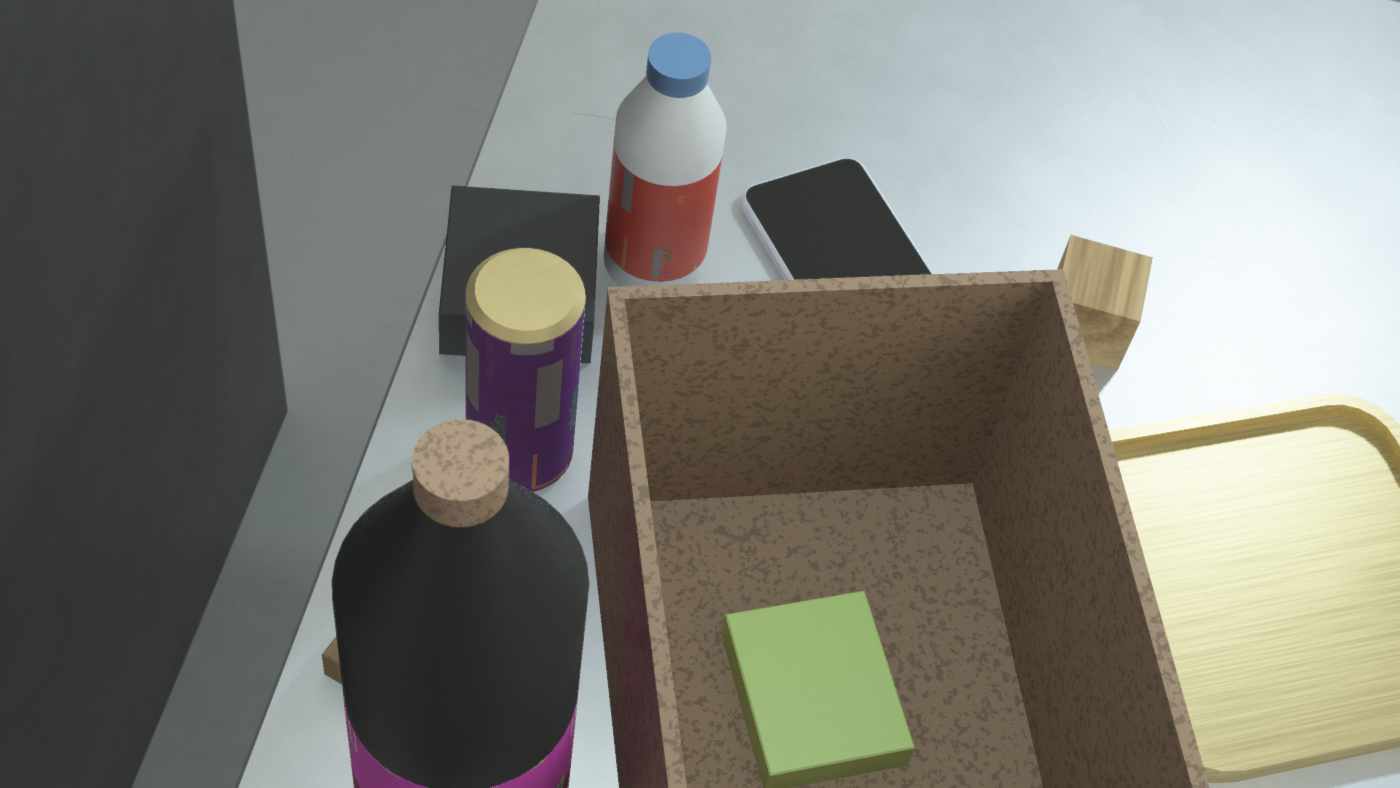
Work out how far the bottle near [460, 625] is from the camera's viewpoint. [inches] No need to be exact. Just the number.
25

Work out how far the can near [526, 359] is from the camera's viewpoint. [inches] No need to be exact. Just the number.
35

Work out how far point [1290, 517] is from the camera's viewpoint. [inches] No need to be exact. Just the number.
40

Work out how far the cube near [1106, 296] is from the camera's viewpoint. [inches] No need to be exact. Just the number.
40

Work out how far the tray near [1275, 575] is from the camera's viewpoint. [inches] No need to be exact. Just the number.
39

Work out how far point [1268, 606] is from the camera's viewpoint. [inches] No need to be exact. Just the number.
39

